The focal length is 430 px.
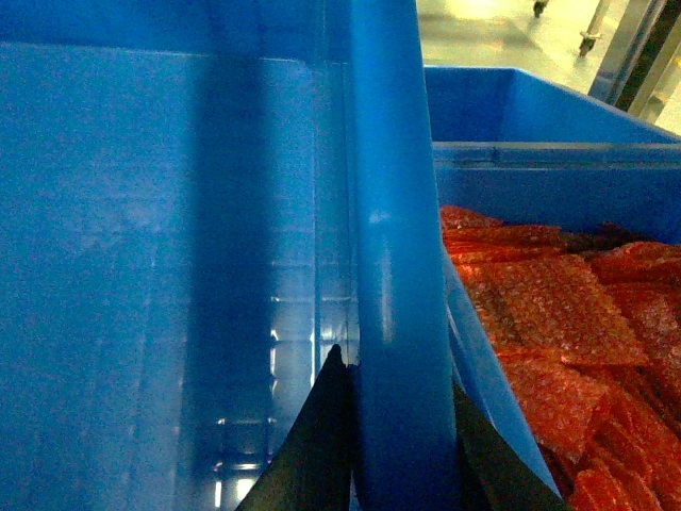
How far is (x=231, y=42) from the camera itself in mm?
267

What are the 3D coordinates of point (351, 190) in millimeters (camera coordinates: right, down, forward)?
(1, -14, 80)

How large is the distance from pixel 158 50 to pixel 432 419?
29.2 cm

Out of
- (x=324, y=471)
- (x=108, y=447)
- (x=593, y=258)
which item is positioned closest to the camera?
(x=324, y=471)

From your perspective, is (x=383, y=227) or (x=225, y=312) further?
(x=225, y=312)

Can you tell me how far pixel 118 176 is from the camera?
246 mm

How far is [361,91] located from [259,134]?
191mm

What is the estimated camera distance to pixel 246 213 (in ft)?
0.81

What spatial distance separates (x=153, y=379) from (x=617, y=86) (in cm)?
79.8

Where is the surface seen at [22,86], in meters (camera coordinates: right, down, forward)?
(-0.198, -0.107, 0.259)

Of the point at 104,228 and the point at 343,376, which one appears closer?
the point at 343,376

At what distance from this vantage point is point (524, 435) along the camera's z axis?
17.2 centimetres

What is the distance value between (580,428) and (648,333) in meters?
0.14

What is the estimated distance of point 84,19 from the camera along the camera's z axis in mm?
256

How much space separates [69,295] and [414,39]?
0.22 metres

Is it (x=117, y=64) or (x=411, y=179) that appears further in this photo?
(x=117, y=64)

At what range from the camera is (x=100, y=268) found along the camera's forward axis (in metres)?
0.23

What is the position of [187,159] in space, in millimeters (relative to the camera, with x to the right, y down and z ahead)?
(-96, -62, 253)

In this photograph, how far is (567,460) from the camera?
0.870 ft

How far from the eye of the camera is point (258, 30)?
0.26 meters

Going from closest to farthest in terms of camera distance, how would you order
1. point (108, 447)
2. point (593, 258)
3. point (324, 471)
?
point (324, 471)
point (108, 447)
point (593, 258)

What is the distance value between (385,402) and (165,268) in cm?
19.6

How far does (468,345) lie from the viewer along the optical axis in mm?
204
